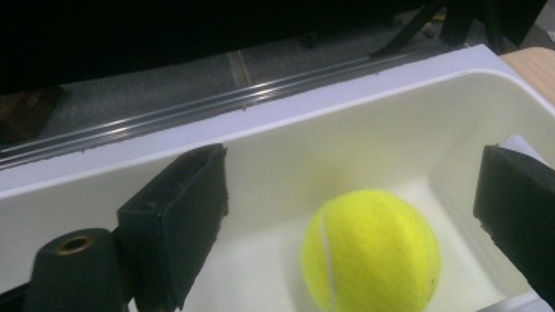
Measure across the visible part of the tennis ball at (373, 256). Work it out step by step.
Actual span ≈ 6.6 cm
Opposite edges: (301, 256), (440, 256)
Span in pixels = 440 − 301 = 139 px
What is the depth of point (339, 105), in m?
0.15
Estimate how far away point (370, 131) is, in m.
0.17
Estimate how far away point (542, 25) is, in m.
1.54
